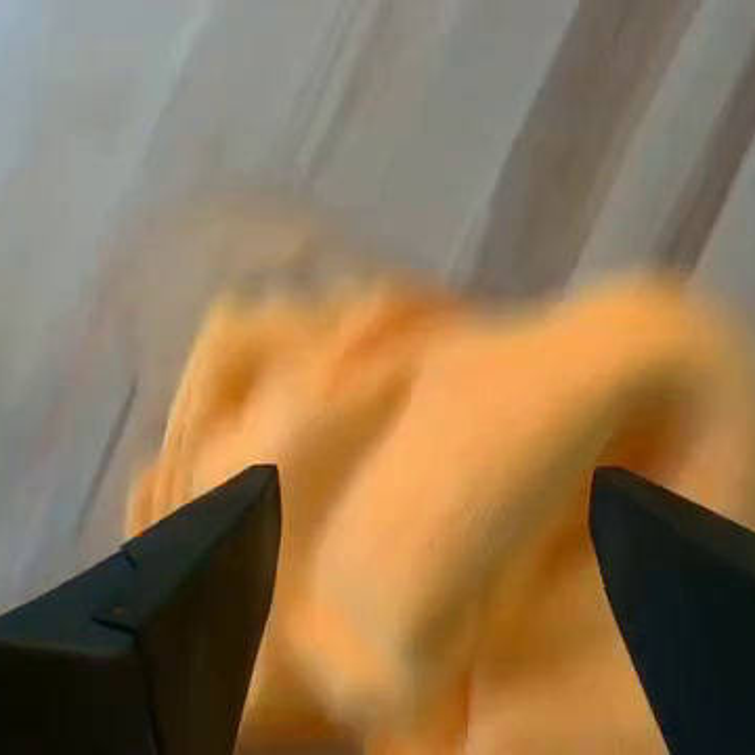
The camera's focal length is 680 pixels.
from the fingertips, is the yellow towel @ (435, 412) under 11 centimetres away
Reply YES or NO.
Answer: YES
